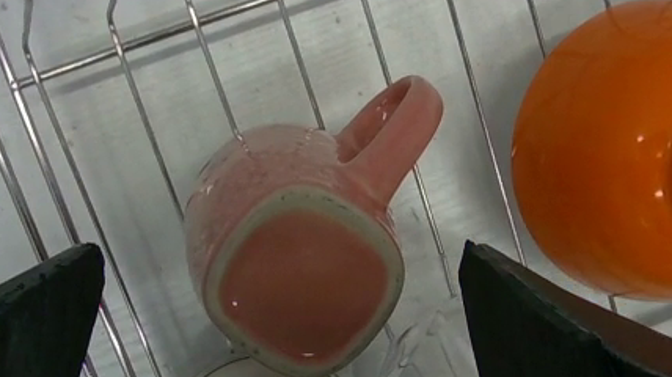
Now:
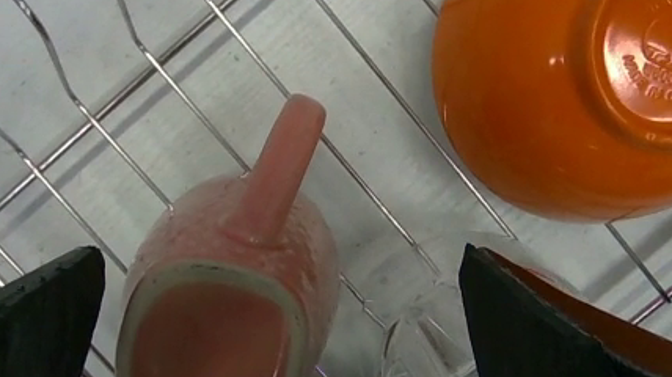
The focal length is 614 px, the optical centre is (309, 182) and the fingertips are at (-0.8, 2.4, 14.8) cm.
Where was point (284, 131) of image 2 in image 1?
[414, 105]
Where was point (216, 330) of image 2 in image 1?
[319, 265]
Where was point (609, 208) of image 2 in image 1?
[621, 282]
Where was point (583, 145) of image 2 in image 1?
[637, 220]
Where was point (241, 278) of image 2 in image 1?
[362, 225]
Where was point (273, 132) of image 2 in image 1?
[399, 102]
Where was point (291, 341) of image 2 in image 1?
[385, 299]
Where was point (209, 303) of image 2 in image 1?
[325, 238]
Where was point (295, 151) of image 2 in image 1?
[422, 127]
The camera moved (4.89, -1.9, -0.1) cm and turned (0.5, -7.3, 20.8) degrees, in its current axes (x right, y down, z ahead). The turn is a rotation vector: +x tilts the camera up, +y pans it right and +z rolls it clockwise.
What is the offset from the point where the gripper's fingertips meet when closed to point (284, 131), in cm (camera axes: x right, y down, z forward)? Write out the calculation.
Match in image 1: (414, 105)
Lens distortion: small
Without the rotation = (414, 105) rotated by (-0.5, 7.3, -20.8) degrees = (460, 61)
Shift in x = 460 - 284 = 176 px
Pixels from centre = 460 - 309 = 151 px
Depth = (focal length * move right - pixels from centre * move ahead) / shift = (614 * 4.89 - 151 * (-0.1)) / 176 = (3002.46 - (-15.1)) / 176 = 3017.56 / 176 = 17.1 cm
Right of the camera = (x - centre x) * depth / focal length = (284 - 309) * 17.1 / 614 = -0.7 cm
Down from the camera = (y - centre y) * depth / focal length = (131 - 182) * 17.1 / 614 = -1.4 cm
From the fingertips = (right, down, depth) - fingertips = (-0.7, -1.4, 17.1) - (-0.8, 2.4, 14.8) = (0.1, -3.8, 2.3) cm
If I closed now, would that point be between the fingertips? no
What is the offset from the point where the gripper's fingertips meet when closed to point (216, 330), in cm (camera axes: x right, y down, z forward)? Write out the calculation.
Match in image 1: (319, 265)
Lens distortion: small
Without the rotation = (319, 265) rotated by (-0.5, 7.3, -20.8) degrees = (427, 248)
Shift in x = 427 - 216 = 211 px
Pixels from centre = 427 - 309 = 118 px
Depth = (focal length * move right - pixels from centre * move ahead) / shift = (614 * 4.89 - 118 * (-0.1)) / 211 = (3002.46 - (-11.8)) / 211 = 3014.26 / 211 = 14.3 cm
Right of the camera = (x - centre x) * depth / focal length = (216 - 309) * 14.3 / 614 = -2.2 cm
Down from the camera = (y - centre y) * depth / focal length = (330 - 182) * 14.3 / 614 = 3.4 cm
From the fingertips = (right, down, depth) - fingertips = (-2.2, 3.4, 14.3) - (-0.8, 2.4, 14.8) = (-1.4, 1.0, -0.5) cm
If I closed now, would that point be between the fingertips? yes
